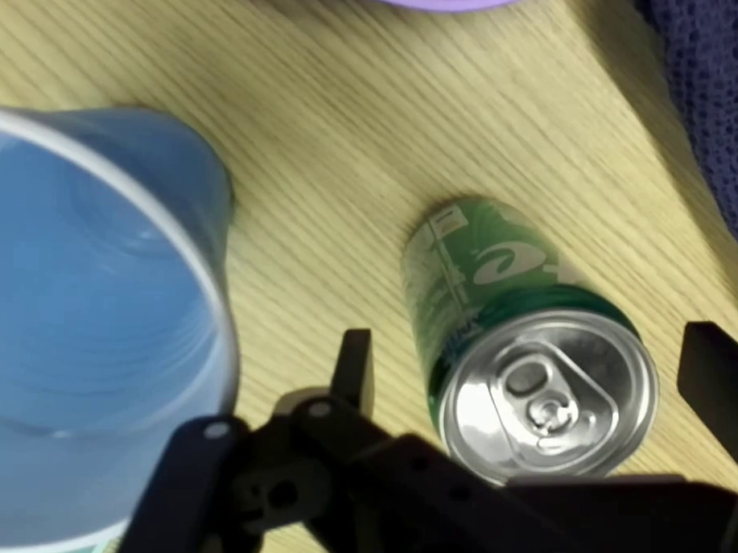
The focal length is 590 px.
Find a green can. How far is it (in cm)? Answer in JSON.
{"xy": [538, 369], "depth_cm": 13.9}
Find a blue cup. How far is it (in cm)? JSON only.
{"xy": [67, 339], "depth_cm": 15.4}
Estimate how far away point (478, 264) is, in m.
0.16
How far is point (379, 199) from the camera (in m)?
0.22
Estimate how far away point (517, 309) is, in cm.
13.7
